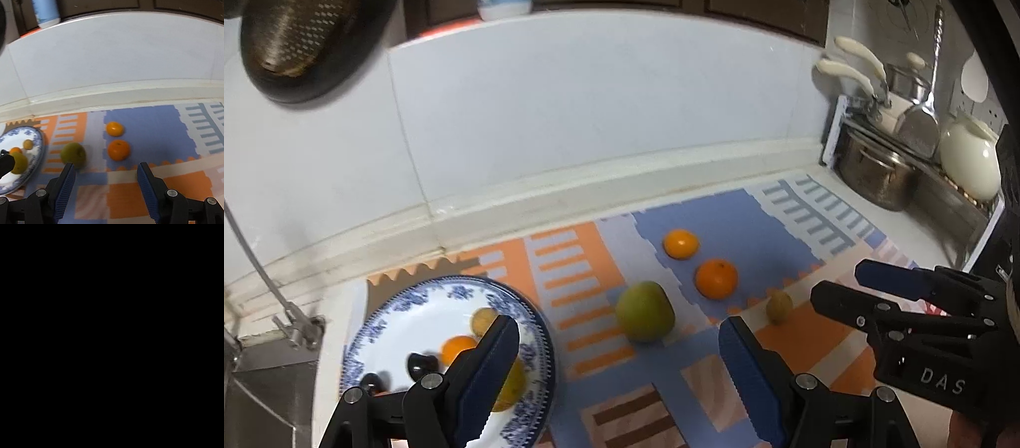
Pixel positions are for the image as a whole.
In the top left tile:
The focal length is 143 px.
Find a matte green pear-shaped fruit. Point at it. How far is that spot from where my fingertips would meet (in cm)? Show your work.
Where the fingertips would meet: at (107, 166), depth ~ 12.9 cm
Matte green pear-shaped fruit: at (73, 154), depth ~ 23.8 cm
Ahead = object depth - fingertip depth = 23.8 - 12.9 = 10.9 cm
Right of the fingertips ~ -5.7 cm
Down from the fingertips ~ 1.2 cm
Distance = sqrt(ahead**2 + right**2 + down**2) = sqrt(10.9**2 + (-5.7)**2 + 1.2**2) = 12.4 cm
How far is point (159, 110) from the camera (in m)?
0.353
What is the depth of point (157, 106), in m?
0.365
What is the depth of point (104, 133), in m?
0.323
